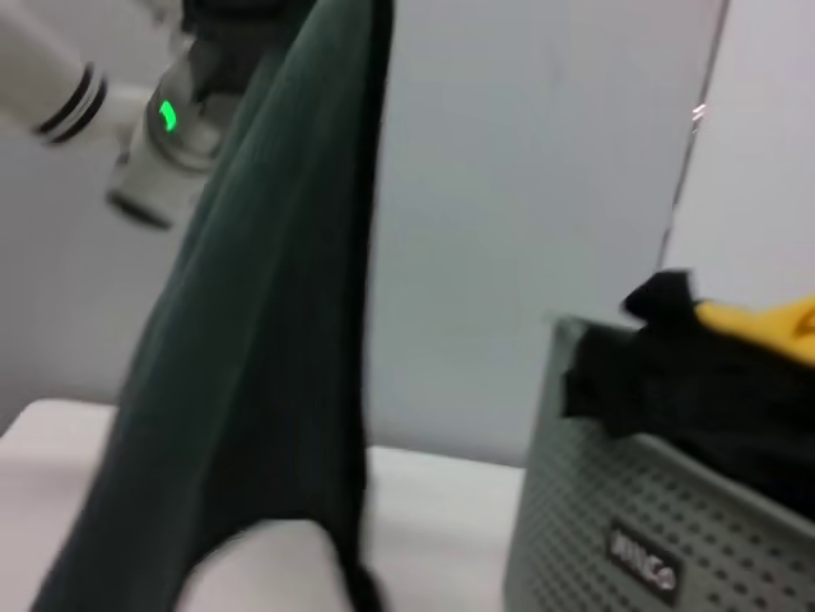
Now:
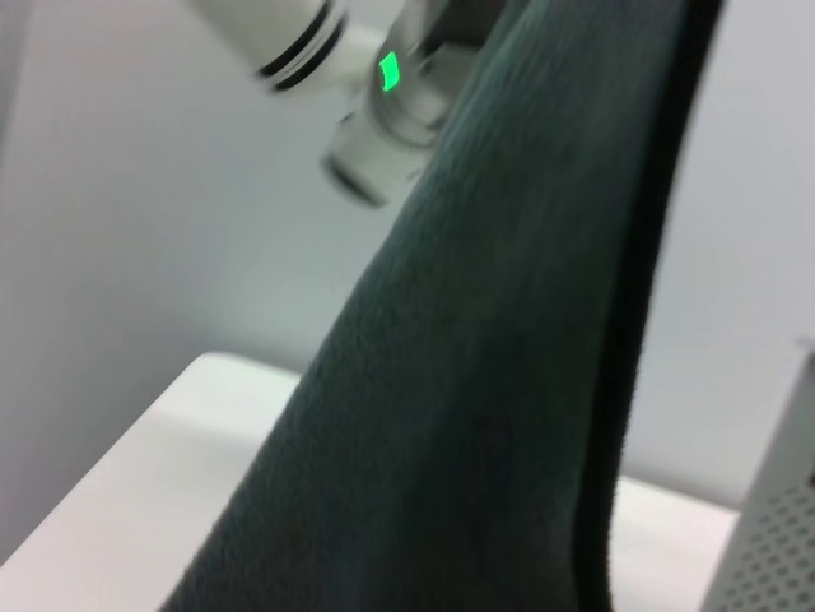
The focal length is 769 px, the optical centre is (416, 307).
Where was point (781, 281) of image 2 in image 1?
[559, 272]
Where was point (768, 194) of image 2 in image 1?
[540, 200]
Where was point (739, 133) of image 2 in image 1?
[510, 151]
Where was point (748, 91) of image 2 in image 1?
[513, 115]
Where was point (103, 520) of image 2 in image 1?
out of view
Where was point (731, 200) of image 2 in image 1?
[511, 208]
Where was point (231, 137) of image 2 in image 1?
[45, 182]
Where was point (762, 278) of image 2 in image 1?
[544, 271]
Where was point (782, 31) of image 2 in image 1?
[534, 63]
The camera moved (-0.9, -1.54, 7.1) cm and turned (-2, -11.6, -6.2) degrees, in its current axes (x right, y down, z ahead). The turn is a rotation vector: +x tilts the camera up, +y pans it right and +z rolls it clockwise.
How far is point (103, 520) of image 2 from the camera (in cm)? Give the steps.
Same point in image 1: out of view, so can't triangulate
Depth by eye ≈ 39.4 cm
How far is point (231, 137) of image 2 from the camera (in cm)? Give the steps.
Same point in image 1: (45, 182)
Lens distortion: small
Corrected for the turn = (45, 182) rotated by (2, 11.6, 6.2) degrees = (236, 135)
Disparity in x = 236 - 231 = 5 px, too small to triangulate
Depth by eye ≈ 66.5 cm
